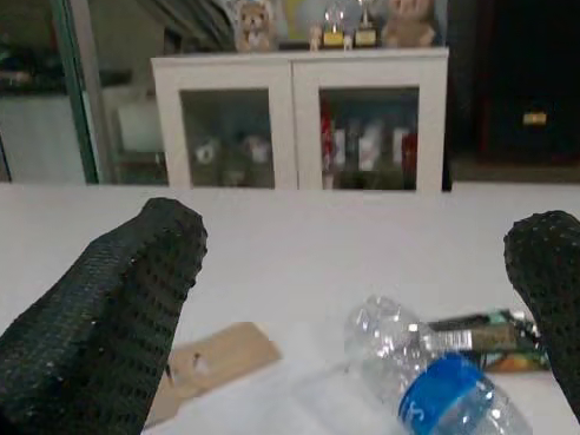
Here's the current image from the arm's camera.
The span of the blue label at (452, 375) along its longest direction is 0.05 meters.
From the lens, the plastic bottle at (452, 408) is about 0.24 meters away.
The range from the camera to the blue label at (452, 375) is 0.25 meters.
